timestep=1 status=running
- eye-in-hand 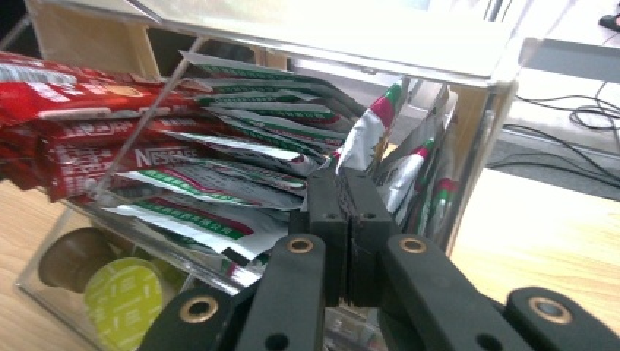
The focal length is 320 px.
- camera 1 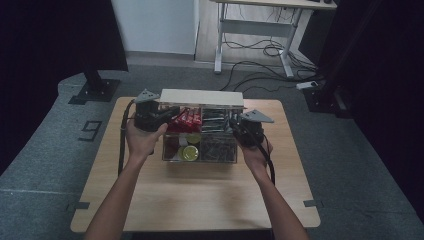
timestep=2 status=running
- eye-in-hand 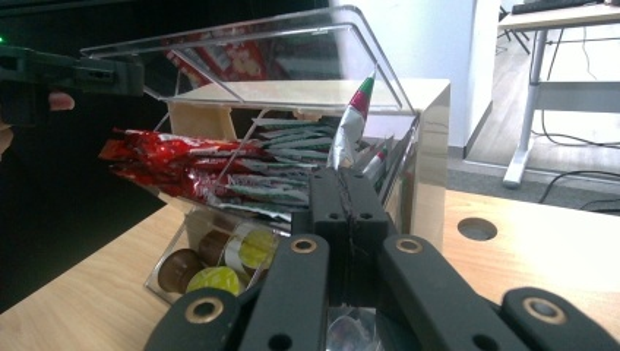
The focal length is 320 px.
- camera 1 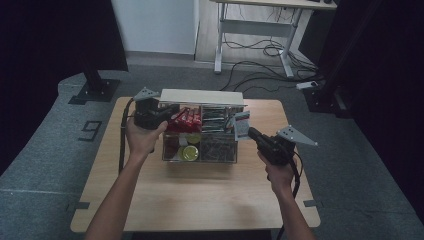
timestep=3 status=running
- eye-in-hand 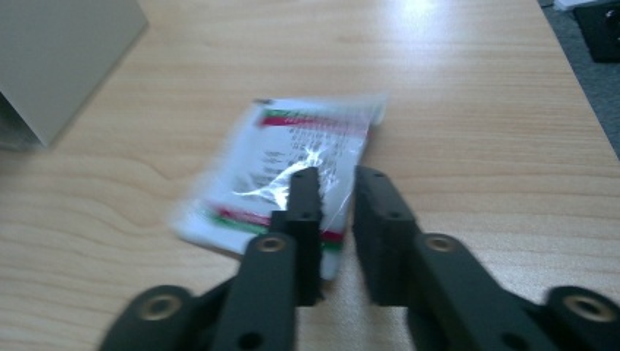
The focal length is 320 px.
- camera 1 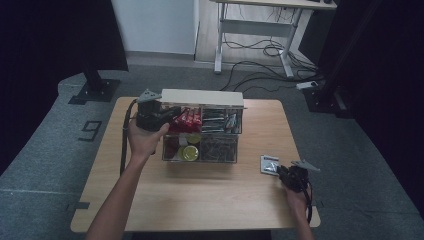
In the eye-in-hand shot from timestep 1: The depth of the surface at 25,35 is 194 mm.
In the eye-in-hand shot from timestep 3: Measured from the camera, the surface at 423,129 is 150 mm away.
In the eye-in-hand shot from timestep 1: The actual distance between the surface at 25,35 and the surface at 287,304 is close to 246 mm.
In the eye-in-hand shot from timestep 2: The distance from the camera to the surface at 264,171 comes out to 243 mm.
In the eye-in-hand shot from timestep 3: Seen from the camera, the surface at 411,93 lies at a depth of 163 mm.
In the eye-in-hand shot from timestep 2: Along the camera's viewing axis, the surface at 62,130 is 902 mm out.
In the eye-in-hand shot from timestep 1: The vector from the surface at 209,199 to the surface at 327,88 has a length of 66 mm.
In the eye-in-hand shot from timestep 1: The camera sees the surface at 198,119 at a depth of 163 mm.
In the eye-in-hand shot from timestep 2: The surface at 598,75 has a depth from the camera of 1570 mm.
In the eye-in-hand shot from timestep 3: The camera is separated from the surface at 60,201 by 155 mm.
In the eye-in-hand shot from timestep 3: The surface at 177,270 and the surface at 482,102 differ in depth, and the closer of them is the surface at 177,270.
